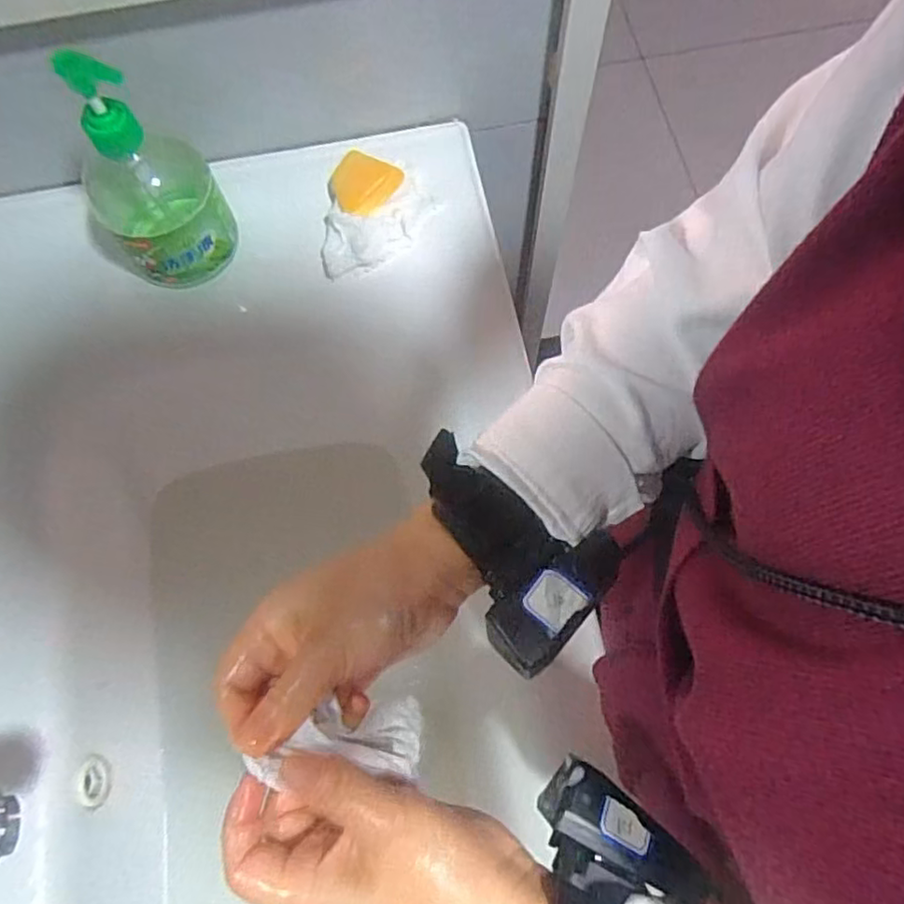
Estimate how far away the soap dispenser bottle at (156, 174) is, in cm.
43.4
